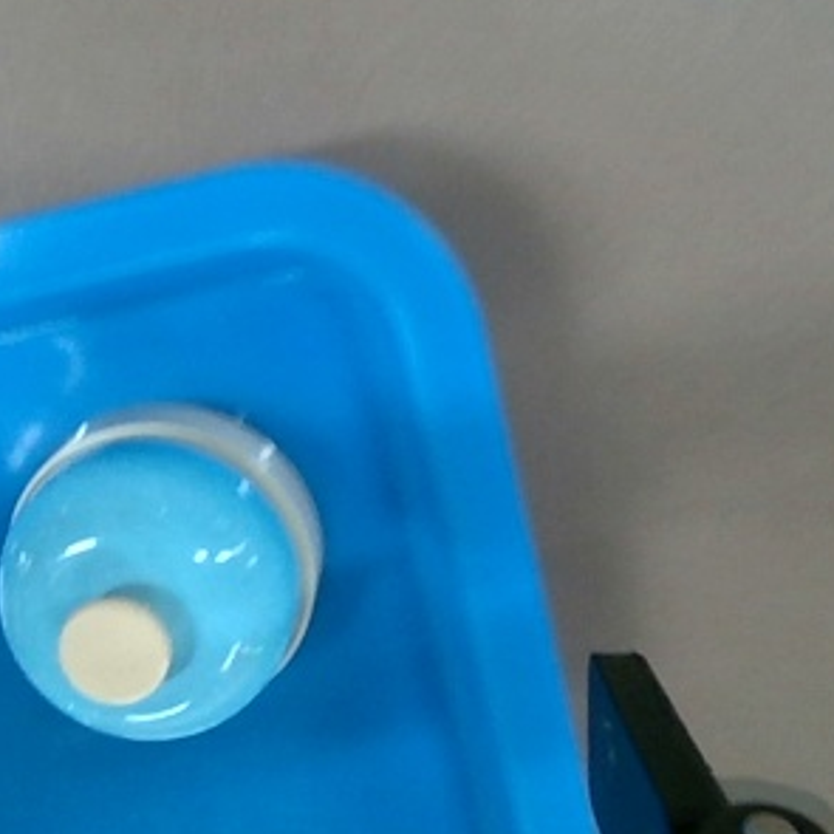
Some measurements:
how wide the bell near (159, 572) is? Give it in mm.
63
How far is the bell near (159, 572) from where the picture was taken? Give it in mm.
195
